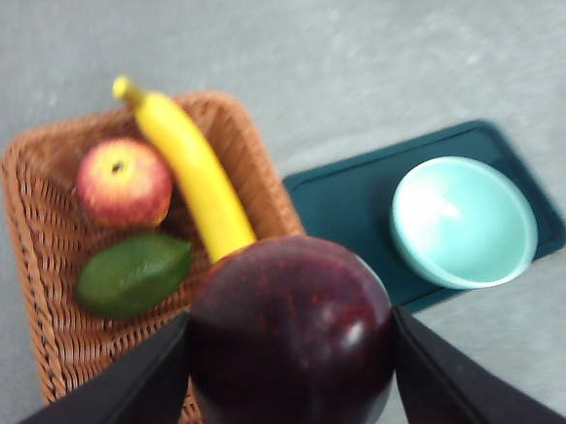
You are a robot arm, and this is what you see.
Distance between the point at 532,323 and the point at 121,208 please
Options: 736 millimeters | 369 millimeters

369 millimeters

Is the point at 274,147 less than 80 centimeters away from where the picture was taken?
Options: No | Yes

Yes

